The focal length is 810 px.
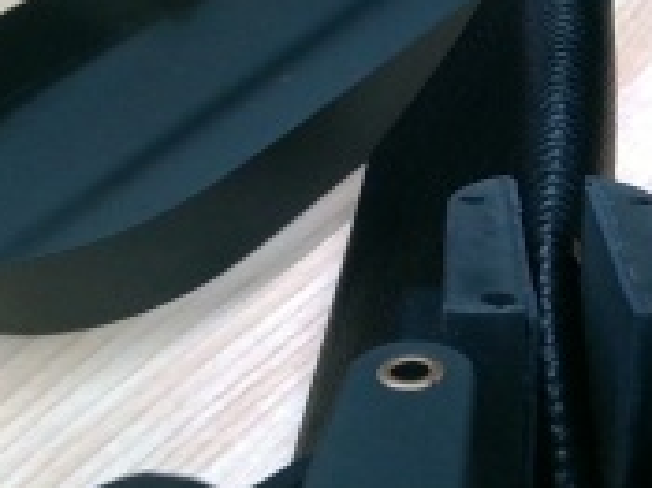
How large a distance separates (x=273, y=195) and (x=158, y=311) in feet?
0.15

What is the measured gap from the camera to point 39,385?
234 mm

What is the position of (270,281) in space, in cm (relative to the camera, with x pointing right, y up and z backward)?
(-1.5, -1.0, -23.7)

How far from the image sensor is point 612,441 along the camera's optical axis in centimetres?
8.1

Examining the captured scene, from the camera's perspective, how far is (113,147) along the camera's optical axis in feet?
0.99

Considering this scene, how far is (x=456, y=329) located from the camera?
0.08m

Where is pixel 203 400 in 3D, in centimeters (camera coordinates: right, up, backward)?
(-3.0, -3.9, -21.5)

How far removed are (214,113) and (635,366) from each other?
24.3cm

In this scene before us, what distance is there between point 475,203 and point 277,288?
0.434 ft

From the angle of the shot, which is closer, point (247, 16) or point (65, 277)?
point (65, 277)

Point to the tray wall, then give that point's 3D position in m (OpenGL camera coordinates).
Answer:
[143, 247], at (-0.047, -0.001, -0.227)

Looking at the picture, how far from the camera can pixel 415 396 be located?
0.225 feet

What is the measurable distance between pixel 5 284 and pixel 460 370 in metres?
0.18

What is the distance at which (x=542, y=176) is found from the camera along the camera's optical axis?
0.13 metres

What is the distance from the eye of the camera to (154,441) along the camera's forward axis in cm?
21.1

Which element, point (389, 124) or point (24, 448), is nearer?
point (24, 448)

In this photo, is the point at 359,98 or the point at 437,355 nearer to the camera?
the point at 437,355

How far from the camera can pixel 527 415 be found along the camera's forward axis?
79 millimetres
